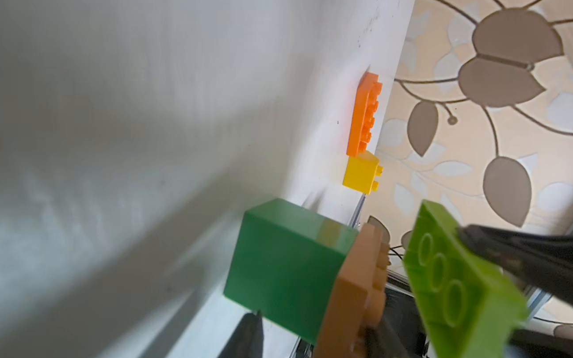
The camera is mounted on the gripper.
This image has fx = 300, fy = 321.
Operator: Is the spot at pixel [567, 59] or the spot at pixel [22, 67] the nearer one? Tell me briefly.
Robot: Should be the spot at pixel [22, 67].
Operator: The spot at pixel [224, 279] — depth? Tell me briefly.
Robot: Around 11.1 centimeters.
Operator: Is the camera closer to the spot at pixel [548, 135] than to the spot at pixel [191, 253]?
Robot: nope
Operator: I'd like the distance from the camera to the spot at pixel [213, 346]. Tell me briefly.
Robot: That's 12.1 centimeters.
